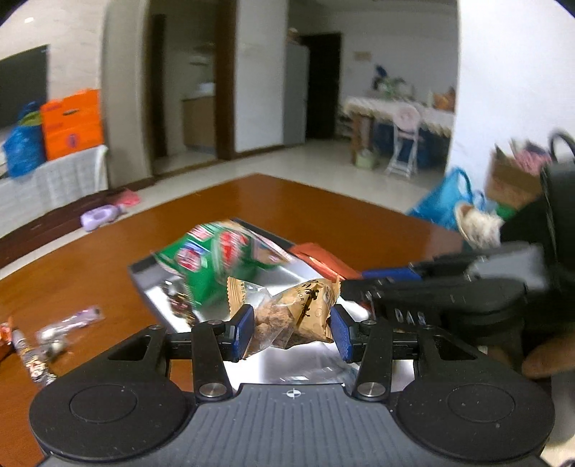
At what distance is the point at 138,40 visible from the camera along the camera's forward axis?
4.826 ft

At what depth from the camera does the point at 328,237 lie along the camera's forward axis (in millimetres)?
440

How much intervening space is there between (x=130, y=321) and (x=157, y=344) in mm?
234

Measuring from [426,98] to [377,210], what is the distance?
3.986 meters

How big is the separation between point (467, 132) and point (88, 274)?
59.16 inches

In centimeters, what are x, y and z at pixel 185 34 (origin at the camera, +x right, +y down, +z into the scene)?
(-153.7, -301.9, 272.1)

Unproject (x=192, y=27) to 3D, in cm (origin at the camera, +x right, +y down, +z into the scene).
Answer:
(-146.4, -317.0, 271.5)

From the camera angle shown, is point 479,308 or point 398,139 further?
point 398,139

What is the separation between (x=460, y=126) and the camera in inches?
41.30

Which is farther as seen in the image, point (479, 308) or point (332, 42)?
point (332, 42)

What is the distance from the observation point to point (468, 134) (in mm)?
1037

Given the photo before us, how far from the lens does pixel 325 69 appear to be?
3.986 meters

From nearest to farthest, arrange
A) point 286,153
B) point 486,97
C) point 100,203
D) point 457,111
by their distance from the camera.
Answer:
point 486,97, point 457,111, point 100,203, point 286,153

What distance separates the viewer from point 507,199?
31.60 inches

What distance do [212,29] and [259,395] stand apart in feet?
15.029

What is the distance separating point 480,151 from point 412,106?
135.8cm

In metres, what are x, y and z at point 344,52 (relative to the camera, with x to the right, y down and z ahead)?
(0.892, -3.359, 3.725)

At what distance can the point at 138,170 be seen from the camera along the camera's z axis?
6.723ft

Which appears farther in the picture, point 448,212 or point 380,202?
point 380,202

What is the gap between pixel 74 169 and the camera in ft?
4.155

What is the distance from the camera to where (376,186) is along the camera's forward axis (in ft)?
7.398

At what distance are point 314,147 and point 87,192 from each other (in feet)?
10.181

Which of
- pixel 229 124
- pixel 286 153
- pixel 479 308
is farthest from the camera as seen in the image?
pixel 286 153
